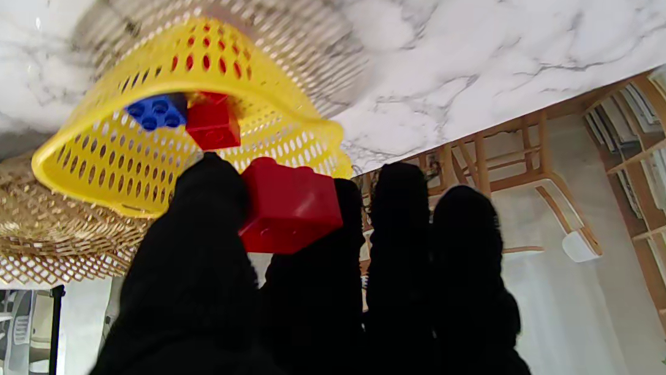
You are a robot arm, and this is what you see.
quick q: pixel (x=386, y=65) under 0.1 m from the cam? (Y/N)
N
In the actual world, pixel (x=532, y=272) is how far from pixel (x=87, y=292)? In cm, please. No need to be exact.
Somewhere around 128 cm.
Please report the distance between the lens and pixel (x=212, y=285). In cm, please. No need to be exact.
Depth: 6 cm.
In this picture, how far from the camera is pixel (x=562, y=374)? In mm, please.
Looks like 476 mm.
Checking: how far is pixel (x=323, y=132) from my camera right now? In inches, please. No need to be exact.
Approximately 7 in.
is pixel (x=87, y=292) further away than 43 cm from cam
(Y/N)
Y
